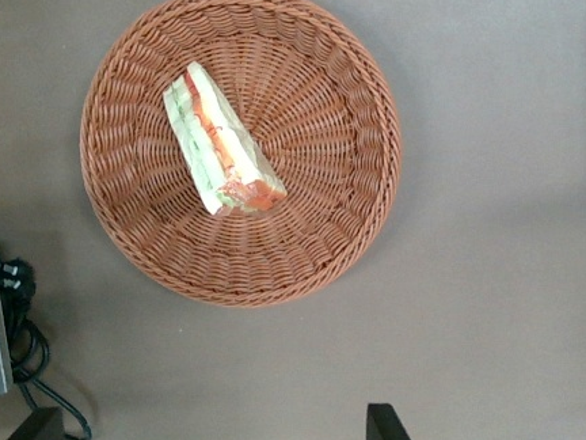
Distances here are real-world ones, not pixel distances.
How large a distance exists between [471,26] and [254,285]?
1.070 ft

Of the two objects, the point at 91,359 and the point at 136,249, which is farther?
the point at 91,359

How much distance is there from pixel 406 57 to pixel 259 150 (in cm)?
16.8

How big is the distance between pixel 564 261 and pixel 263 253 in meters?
0.317

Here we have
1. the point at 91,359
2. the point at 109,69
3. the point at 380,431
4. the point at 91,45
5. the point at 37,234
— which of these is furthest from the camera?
the point at 91,359

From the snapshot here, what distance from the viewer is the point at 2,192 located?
54.6 cm

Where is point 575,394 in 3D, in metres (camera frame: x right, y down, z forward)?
(0.318, 0.196, 0.595)

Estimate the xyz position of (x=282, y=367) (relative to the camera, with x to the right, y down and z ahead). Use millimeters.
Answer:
(-11, 164, 593)

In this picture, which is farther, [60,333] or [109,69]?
[60,333]

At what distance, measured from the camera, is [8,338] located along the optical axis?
56.9cm

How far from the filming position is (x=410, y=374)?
59.2 cm

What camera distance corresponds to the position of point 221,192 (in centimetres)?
40.9

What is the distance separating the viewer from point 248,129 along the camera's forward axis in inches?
19.69

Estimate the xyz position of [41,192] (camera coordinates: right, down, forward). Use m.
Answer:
(-0.263, -0.029, 0.545)

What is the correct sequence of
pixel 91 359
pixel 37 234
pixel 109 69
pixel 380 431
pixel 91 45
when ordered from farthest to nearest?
pixel 91 359 > pixel 37 234 > pixel 91 45 > pixel 109 69 > pixel 380 431

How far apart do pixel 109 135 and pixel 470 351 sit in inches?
17.35

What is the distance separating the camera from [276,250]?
54.6 centimetres

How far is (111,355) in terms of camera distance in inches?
23.37

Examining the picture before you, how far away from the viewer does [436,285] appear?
0.564 meters

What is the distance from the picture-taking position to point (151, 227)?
527mm

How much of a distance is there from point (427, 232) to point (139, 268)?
294 mm

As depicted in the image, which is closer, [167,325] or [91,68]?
[91,68]

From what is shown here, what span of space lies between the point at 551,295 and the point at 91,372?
0.515 metres
